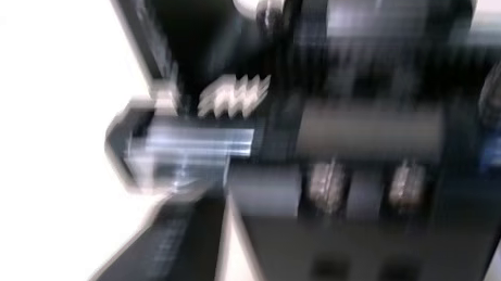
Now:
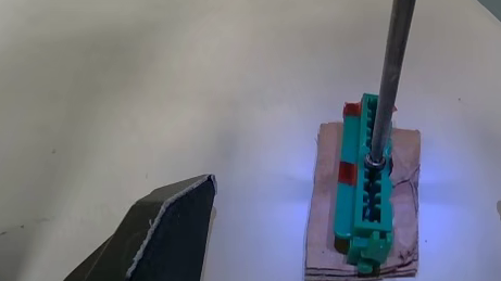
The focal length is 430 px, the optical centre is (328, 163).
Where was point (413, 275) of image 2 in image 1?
out of view
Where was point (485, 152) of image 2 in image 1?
out of view
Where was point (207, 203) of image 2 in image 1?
on the gripper
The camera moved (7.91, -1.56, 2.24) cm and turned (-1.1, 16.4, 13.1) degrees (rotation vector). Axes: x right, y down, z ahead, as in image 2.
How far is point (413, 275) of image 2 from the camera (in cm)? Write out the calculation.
Match in image 1: out of view, so can't triangulate
Depth ≈ 9.9 cm
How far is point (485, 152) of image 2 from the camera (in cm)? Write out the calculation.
Match in image 1: out of view, so can't triangulate
Depth ≈ 12.2 cm
